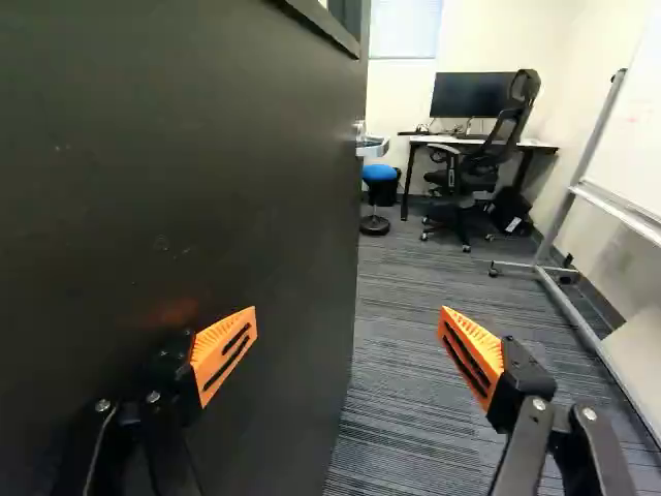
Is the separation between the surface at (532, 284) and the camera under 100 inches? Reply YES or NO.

YES

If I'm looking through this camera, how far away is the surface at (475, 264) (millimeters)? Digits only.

1934

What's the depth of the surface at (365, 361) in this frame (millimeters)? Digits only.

1230

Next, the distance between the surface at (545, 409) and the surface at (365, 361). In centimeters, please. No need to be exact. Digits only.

121

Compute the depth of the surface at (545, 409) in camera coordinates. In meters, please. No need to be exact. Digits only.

0.10

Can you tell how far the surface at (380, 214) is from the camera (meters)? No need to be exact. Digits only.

2.77

